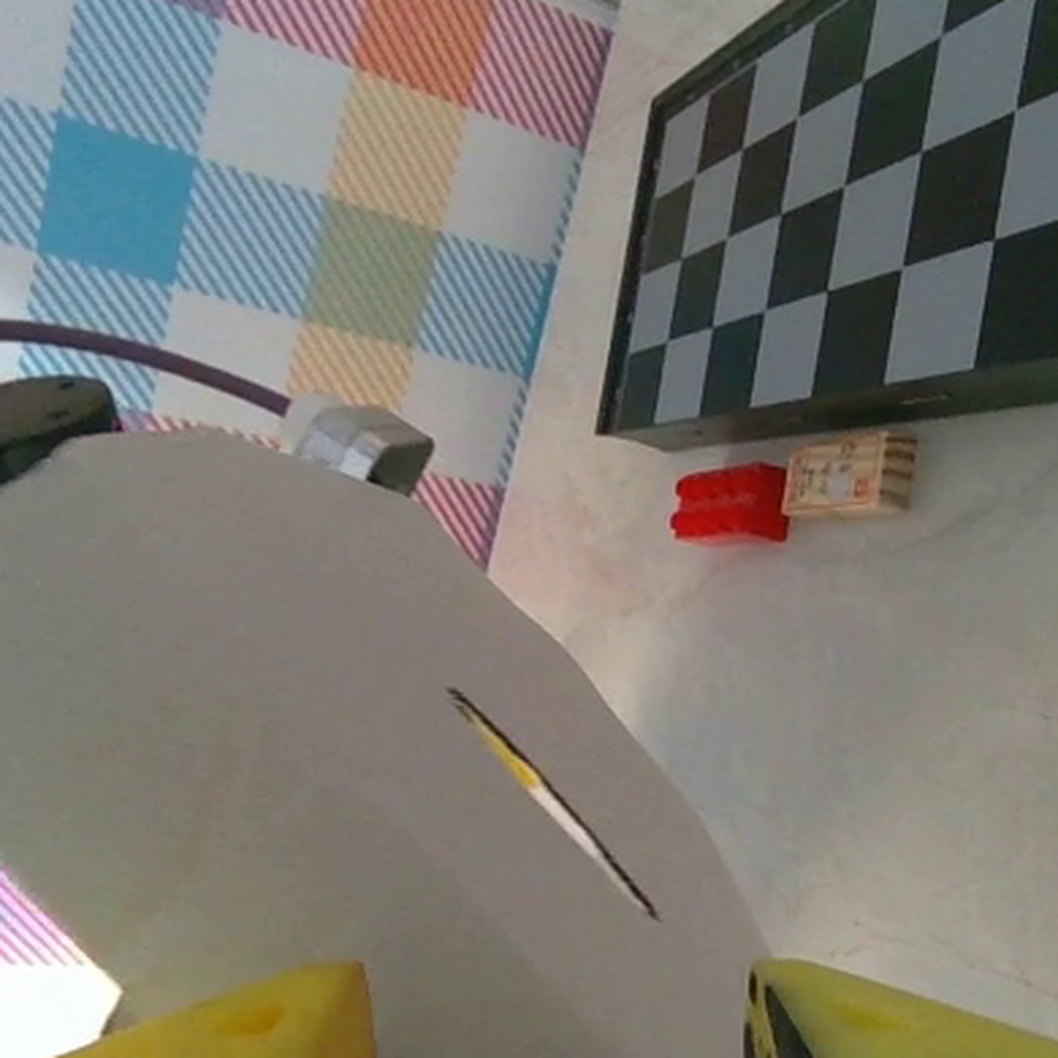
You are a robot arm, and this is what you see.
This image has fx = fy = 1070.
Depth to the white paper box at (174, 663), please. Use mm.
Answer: 100 mm
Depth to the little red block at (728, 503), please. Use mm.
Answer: 472 mm
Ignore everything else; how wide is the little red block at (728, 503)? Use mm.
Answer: 33 mm
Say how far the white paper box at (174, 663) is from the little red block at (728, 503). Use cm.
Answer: 39.4 cm
